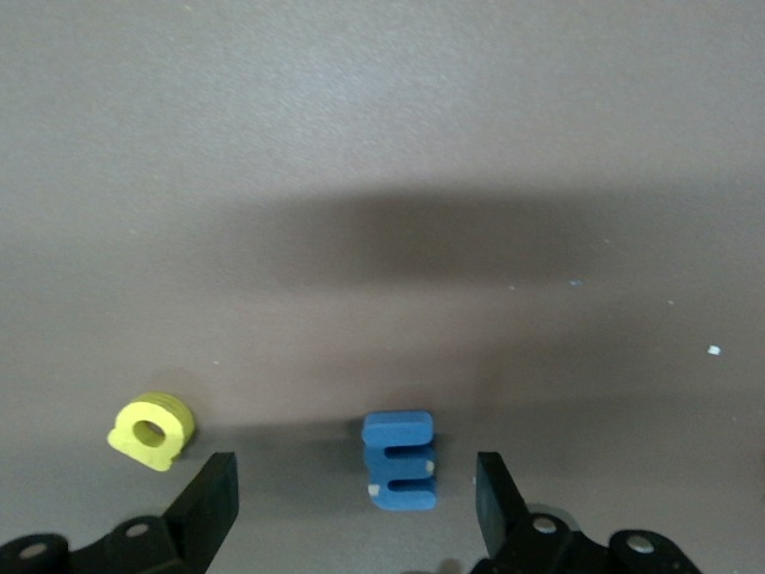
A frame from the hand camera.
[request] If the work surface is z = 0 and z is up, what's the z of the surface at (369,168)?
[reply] Its height is 0.000 m.
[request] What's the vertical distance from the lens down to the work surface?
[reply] It's 0.144 m up.
